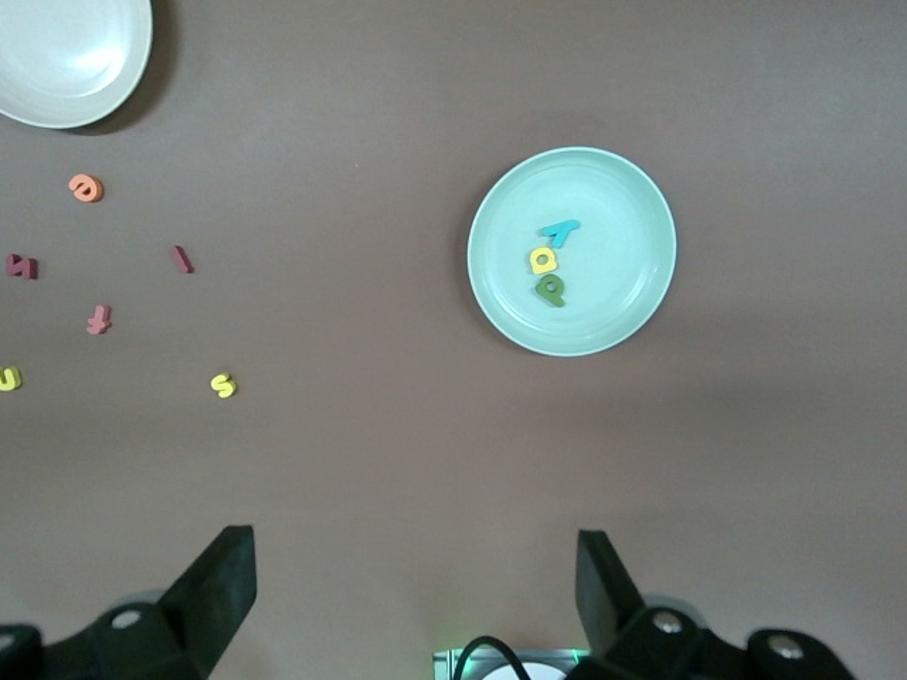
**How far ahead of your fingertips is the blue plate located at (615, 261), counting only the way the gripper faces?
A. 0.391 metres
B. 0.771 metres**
A

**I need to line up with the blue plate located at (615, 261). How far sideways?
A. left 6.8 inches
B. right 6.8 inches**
B

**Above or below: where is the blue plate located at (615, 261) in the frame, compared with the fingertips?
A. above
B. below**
A

